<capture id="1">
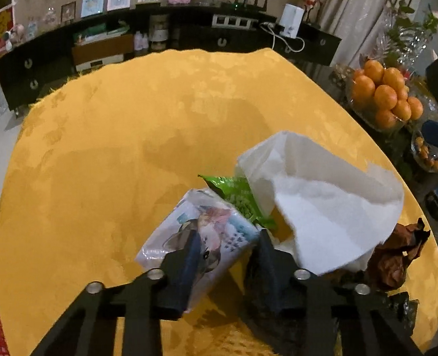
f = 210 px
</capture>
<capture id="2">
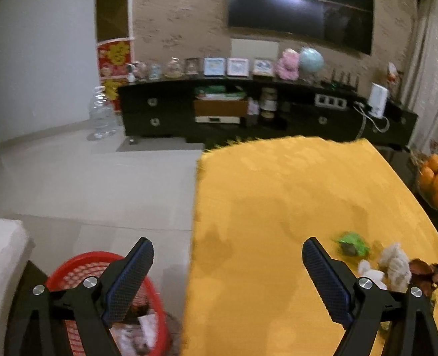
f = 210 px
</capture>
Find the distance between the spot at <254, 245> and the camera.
29.9cm
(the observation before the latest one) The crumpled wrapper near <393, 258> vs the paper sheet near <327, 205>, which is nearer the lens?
The paper sheet
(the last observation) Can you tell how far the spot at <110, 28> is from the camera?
117.7cm
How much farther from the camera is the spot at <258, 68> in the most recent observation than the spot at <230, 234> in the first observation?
103.2cm
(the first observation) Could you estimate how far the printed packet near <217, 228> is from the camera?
11.4cm
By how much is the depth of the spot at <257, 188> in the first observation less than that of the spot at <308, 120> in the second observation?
107.8cm
